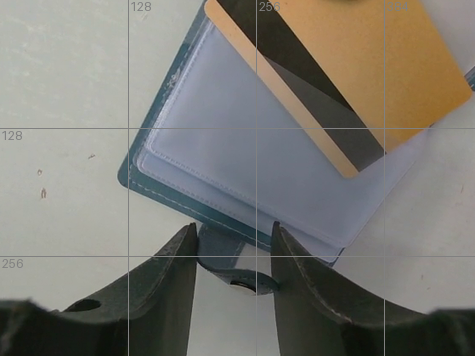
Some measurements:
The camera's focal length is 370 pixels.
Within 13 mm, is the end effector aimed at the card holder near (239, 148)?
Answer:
no
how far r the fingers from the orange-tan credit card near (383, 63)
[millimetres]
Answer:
approximately 83 mm
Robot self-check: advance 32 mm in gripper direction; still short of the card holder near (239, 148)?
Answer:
no
